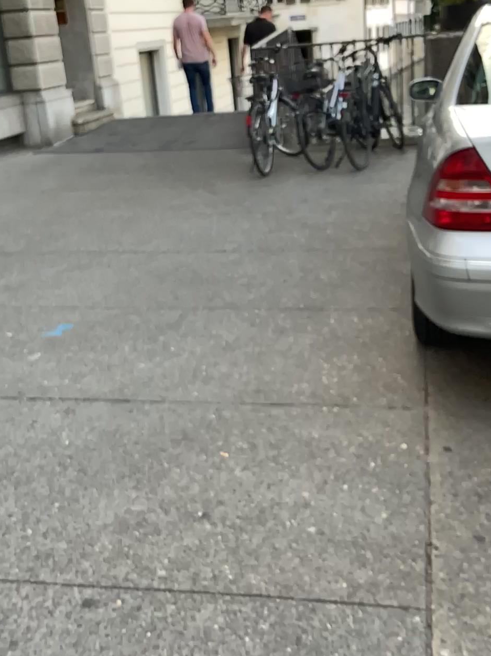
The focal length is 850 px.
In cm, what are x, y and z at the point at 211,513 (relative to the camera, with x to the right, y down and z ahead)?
(-10, 56, 257)

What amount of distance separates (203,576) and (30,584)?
1.52ft

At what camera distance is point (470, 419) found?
3032 mm

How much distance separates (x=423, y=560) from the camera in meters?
2.28

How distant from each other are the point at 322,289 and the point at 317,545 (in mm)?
2294

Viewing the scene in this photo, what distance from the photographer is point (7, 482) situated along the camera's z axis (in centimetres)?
282

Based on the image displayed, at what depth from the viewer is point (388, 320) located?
159 inches

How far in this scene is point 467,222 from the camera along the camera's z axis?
9.09 ft

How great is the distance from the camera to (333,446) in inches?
115

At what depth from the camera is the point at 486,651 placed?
1.96 m

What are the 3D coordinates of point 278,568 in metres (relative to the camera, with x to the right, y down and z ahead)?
(0.09, 0.64, 2.29)

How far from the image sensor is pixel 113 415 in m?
3.25

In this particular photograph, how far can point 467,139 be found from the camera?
2.72 metres

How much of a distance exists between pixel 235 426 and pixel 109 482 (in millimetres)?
542

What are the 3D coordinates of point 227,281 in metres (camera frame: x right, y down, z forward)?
(-0.10, -0.26, 4.75)
